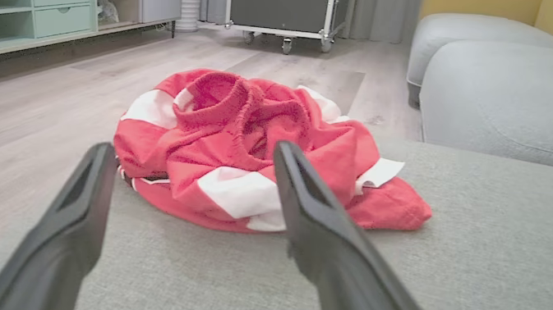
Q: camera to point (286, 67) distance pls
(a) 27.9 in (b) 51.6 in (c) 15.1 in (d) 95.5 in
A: d
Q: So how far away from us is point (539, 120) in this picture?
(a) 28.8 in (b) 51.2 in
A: a
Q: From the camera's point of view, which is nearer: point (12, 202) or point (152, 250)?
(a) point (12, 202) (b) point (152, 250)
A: b
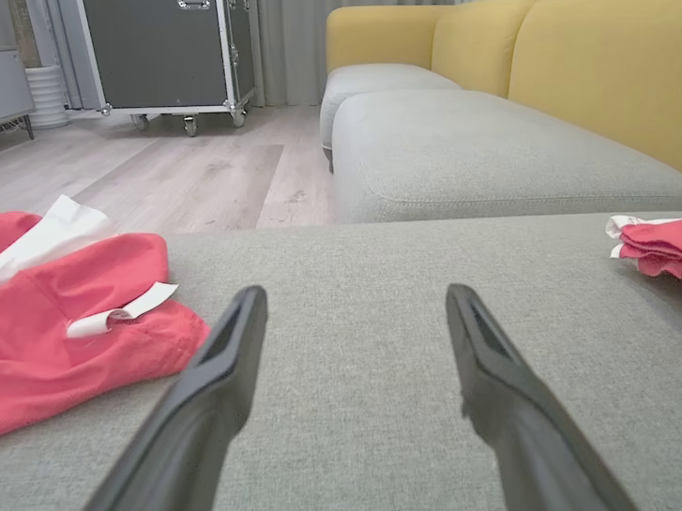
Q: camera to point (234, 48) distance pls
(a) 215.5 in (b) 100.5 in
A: b
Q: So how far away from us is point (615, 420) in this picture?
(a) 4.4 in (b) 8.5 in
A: b
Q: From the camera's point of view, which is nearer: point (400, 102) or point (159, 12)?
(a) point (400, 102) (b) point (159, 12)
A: a
